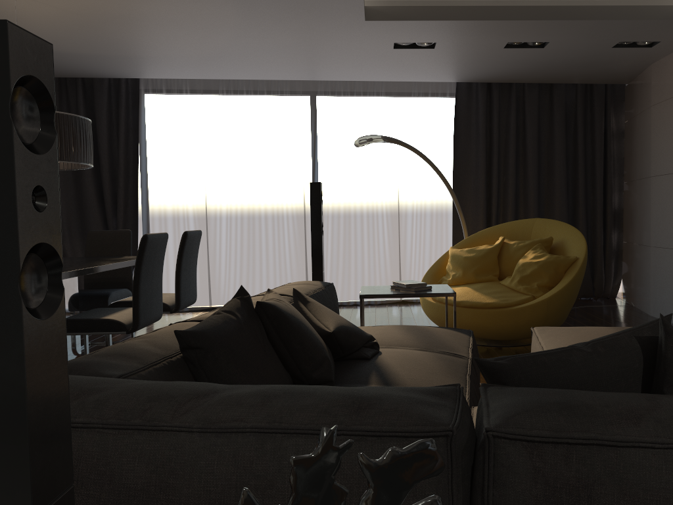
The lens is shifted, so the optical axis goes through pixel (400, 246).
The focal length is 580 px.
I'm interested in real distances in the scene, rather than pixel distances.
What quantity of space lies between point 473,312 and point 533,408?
3477 mm

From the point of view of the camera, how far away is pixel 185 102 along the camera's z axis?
644 centimetres

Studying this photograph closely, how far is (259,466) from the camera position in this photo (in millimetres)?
1018

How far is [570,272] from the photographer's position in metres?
4.44

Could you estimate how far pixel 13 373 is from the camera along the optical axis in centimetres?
67

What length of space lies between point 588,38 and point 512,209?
225cm

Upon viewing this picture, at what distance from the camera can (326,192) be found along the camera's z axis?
22.0 ft

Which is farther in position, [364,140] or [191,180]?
[191,180]

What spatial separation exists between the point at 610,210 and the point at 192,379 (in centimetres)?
600

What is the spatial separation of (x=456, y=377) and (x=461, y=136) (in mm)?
4626

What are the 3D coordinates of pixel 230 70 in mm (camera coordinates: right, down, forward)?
(-1661, -1731, 5665)

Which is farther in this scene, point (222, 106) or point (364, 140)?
point (222, 106)

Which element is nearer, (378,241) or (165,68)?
(165,68)

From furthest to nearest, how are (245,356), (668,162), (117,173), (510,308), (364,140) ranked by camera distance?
(117,173) → (668,162) → (364,140) → (510,308) → (245,356)

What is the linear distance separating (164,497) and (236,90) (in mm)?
6104

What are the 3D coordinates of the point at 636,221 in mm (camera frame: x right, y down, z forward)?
(2576, -270, 6297)

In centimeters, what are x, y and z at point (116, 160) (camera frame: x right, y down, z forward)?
(-308, -94, 627)

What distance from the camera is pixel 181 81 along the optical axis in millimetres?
6413

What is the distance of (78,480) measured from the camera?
1.06m

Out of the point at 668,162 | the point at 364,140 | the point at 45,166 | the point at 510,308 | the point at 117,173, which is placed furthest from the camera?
the point at 117,173

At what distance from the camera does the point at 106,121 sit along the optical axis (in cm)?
614

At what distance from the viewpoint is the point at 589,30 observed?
15.2 ft

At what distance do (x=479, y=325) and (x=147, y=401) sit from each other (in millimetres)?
3520
